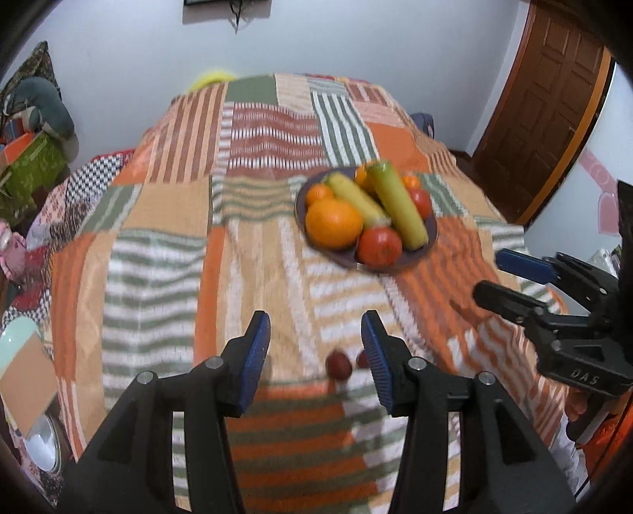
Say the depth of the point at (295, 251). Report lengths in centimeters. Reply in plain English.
In this image, the depth of the point at (295, 251) is roughly 26.4 centimeters.
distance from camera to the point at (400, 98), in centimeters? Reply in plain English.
The camera sees the point at (400, 98) at a depth of 128.9 centimeters.
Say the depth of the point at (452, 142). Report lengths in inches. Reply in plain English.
From where the picture was taken, the point at (452, 142) is about 68.3 inches away.
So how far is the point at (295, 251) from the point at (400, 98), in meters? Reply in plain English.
Going straight from the point at (295, 251) to the point at (400, 98) covers 1.554 meters.
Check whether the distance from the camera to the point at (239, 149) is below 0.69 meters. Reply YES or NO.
YES.
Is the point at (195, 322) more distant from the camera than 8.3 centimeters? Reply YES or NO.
YES.
